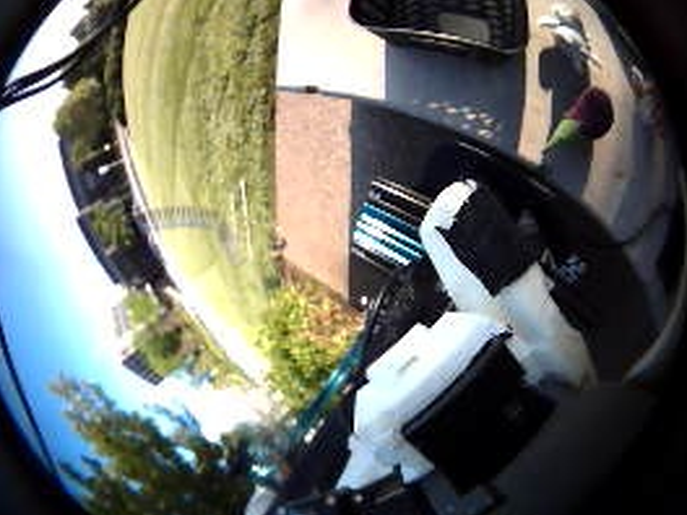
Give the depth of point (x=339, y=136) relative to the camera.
40.0 in
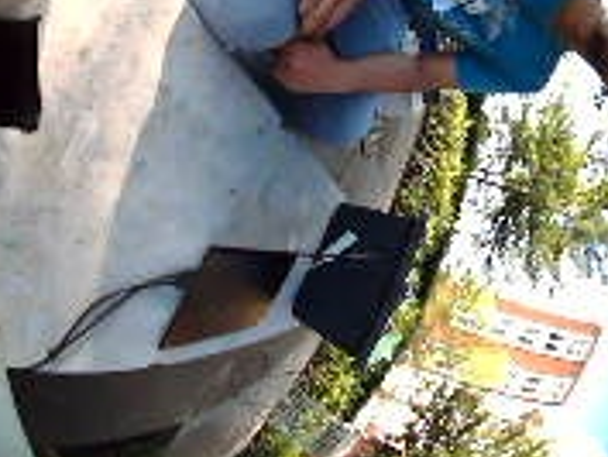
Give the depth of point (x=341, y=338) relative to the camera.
32.2 in
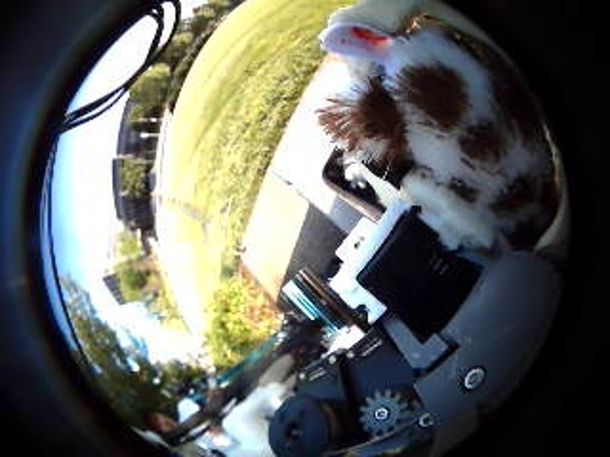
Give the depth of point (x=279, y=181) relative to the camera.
54.6 in
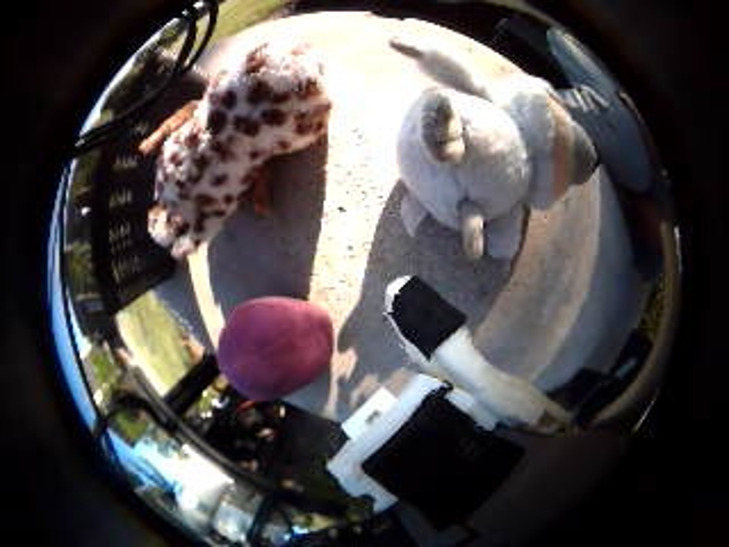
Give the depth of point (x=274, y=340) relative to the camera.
3.7 in
